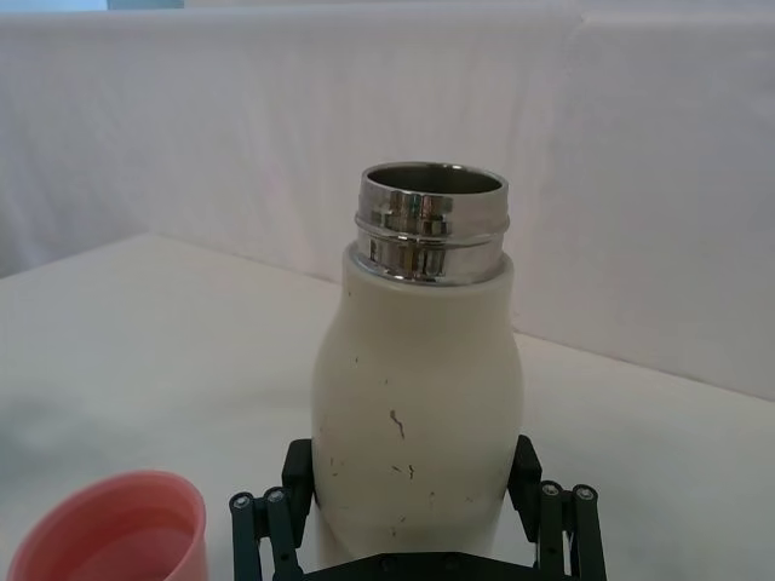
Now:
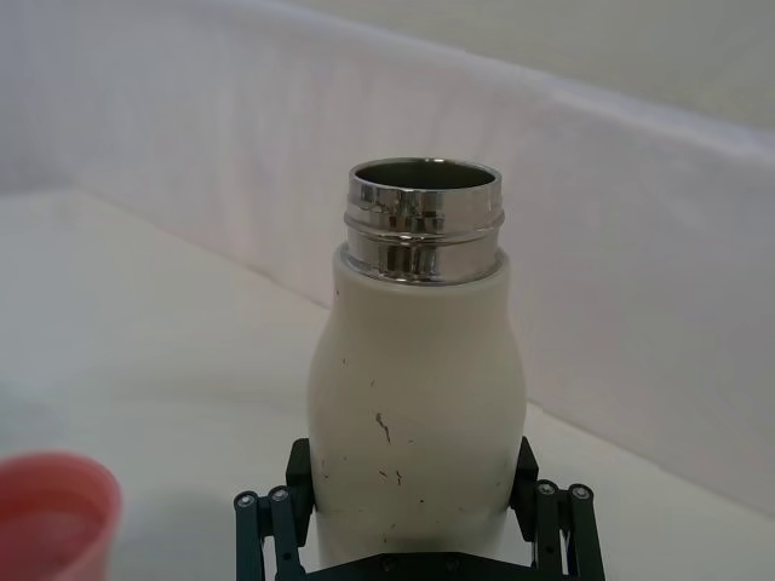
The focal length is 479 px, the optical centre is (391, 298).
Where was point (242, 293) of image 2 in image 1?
[306, 299]
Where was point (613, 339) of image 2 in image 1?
[707, 273]
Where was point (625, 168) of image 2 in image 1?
[686, 77]
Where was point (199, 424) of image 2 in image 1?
[280, 430]
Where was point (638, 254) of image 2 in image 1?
[720, 171]
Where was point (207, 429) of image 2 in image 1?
[289, 433]
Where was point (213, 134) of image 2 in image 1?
[251, 150]
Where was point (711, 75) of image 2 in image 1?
out of view
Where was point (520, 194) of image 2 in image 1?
[569, 135]
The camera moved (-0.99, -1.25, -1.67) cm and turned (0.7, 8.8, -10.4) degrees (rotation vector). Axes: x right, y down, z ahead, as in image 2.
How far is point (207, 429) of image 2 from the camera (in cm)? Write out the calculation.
Match in image 1: (289, 433)
Lens distortion: small
With the camera's turn undone = (289, 433) rotated by (-0.7, -8.8, 10.4) degrees = (184, 418)
Shift in x = 184 - 207 = -23 px
Pixels from centre = 184 - 391 = -207 px
Depth = (focal length · move right - pixels from centre · move ahead) / shift = (479 · (-0.99) - (-207) · (-1.67)) / (-23) = (-474.21 - 345.69) / (-23) = -819.9 / (-23) = 35.6 cm
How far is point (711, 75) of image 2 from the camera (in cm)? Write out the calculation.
Match in image 1: out of view, so can't triangulate
Depth ≈ 37.6 cm
